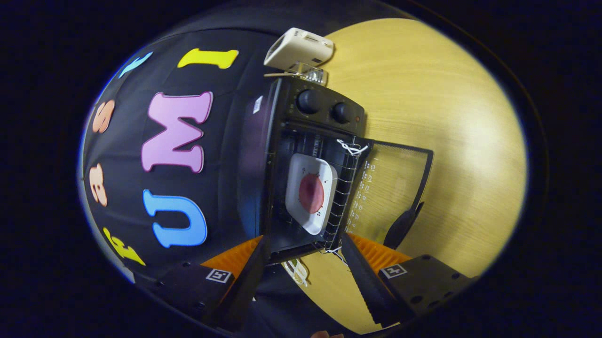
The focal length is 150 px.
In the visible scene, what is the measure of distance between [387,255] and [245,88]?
0.779 metres

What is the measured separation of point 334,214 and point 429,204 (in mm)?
176

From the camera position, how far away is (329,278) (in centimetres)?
30.9

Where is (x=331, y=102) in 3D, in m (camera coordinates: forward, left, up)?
(0.206, -0.039, 0.120)

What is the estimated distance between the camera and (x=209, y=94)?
465mm

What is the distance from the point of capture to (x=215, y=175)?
547 mm

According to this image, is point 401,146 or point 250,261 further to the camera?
point 401,146

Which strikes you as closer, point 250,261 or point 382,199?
point 250,261

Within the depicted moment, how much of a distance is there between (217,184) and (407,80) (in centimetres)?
73.3

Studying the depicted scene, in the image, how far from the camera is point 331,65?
36.1 centimetres

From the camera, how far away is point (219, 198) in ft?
1.853

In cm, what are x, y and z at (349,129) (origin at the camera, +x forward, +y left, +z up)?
(24.1, -7.4, 8.1)

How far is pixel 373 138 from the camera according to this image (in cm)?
26.9

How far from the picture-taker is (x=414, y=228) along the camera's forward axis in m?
0.185

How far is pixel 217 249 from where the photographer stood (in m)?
0.550

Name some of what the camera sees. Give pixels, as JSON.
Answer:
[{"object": "white square plate", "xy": [311, 193]}, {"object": "black toaster oven", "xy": [301, 160]}]

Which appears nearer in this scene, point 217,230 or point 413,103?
point 413,103

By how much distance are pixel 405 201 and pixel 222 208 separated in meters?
0.659
